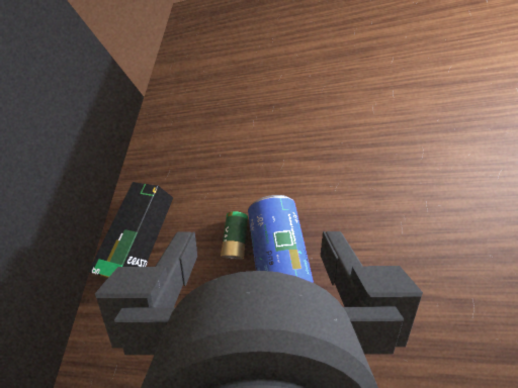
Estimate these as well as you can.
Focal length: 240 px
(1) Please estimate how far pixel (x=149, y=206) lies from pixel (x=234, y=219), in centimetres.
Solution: about 10.7 centimeters
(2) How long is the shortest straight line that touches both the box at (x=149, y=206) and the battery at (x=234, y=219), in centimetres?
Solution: about 9.0 centimeters
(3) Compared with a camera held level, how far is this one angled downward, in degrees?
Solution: about 62 deg
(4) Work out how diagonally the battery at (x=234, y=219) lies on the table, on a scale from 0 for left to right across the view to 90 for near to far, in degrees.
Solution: about 86 deg
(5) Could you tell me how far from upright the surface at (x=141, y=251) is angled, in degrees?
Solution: about 0 deg
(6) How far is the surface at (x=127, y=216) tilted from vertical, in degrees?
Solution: about 90 deg
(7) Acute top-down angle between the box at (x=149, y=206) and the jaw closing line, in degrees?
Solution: about 76 deg
